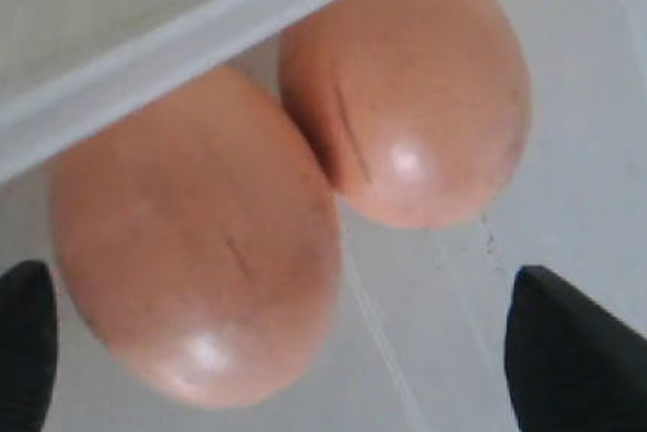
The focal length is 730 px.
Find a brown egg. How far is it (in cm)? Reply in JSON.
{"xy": [196, 224], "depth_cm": 10.0}
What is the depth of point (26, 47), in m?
0.12
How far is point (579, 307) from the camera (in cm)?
10.4
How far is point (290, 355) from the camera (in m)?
0.11
